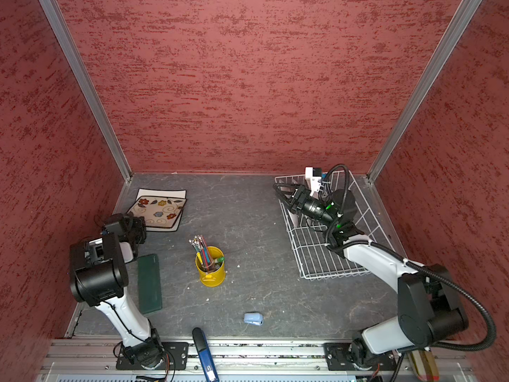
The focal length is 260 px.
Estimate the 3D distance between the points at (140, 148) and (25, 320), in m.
0.751
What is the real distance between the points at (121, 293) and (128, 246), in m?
0.222
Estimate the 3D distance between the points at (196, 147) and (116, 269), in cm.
75.0
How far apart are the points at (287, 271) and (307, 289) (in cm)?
9.2
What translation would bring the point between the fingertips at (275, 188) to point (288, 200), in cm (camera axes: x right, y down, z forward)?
2.6, 3.7, -7.7
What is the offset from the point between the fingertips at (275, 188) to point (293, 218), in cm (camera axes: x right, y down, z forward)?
8.8, 10.6, 15.8
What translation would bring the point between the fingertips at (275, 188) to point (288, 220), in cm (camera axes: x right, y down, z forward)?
7.1, 11.1, 16.4
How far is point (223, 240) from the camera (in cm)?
101.5
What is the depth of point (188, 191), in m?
1.170
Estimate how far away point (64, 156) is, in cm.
82.3
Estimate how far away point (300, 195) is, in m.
0.706
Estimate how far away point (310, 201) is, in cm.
72.6
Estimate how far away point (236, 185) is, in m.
1.216
